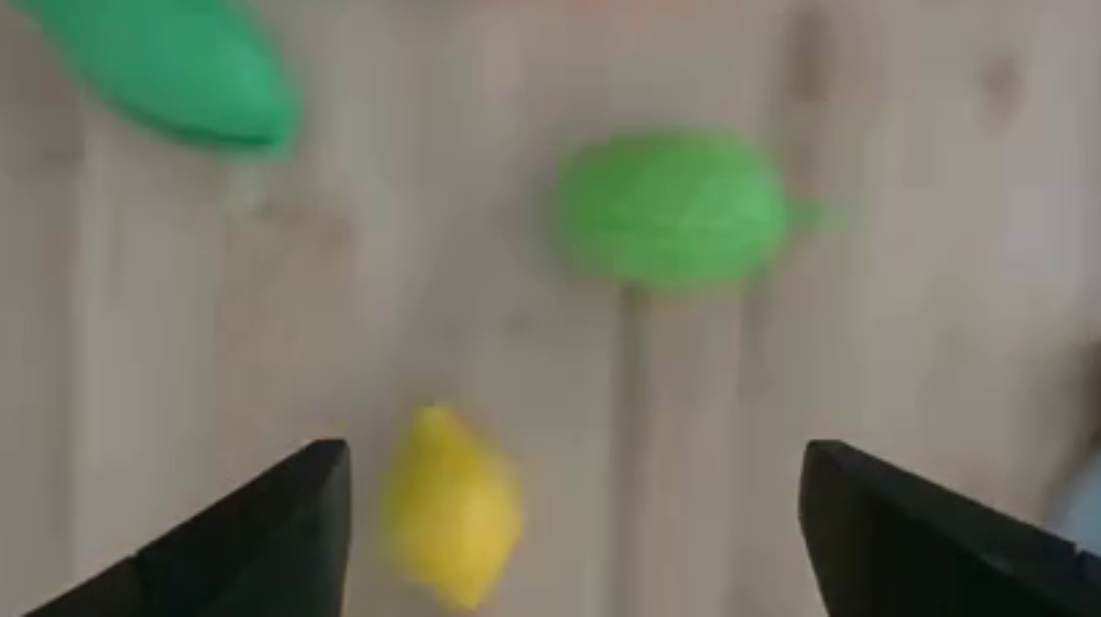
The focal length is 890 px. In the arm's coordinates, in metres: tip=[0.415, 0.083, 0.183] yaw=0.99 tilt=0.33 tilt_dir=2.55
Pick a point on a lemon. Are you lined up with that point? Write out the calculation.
Lemon: pixel (454, 509)
Going straight down, the gripper lands at: (552, 365)
Offset right in the picture ≈ -0.032 m
Offset up in the picture ≈ -0.045 m
Picture right, in the arm's axes = (cos(yaw), sin(yaw)) = (cos(0.99), sin(0.99)) = (0.549, 0.836)
Picture up, in the arm's axes = (-sin(yaw), cos(yaw)) = (-0.836, 0.549)
Move = offset right * picture right + offset up * picture up = -0.032 * (0.549, 0.836) + (-0.045) * (-0.836, 0.549) = (0.020, -0.051) m
Goal = tip + move = (0.415, 0.083) + (0.020, -0.051) = (0.435, 0.032) m
Length of the move = sqrt(0.020^2 + (-0.051)^2) = 0.055 m
Lined up (within 0.02 m)? 0.055 >= 0.02, so no
